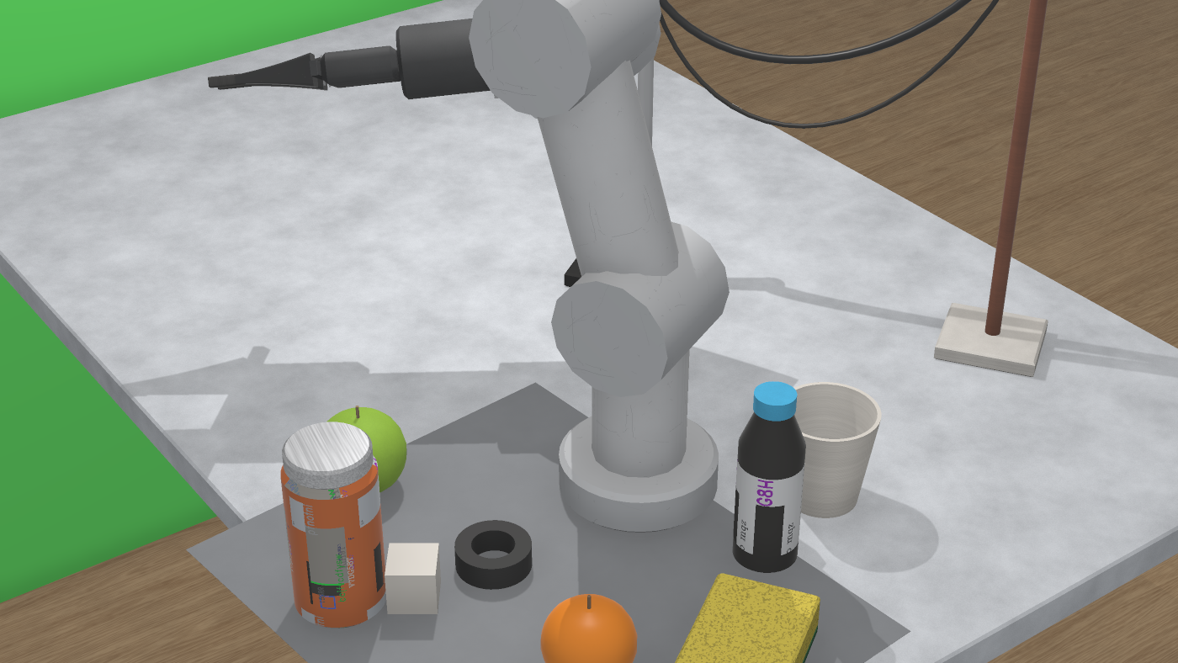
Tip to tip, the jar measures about 14 centimetres.
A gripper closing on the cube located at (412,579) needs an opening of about 4 centimetres.
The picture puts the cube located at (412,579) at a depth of 129 centimetres.
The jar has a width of 6 centimetres.
